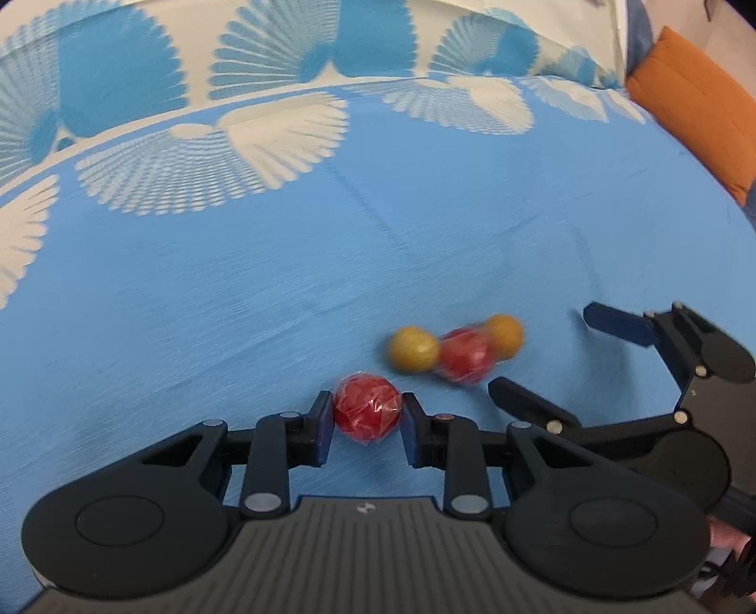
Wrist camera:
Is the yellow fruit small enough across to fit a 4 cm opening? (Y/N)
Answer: Y.
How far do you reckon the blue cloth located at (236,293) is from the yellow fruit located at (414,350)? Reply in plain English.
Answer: The vector from the blue cloth to the yellow fruit has a length of 10.3 cm.
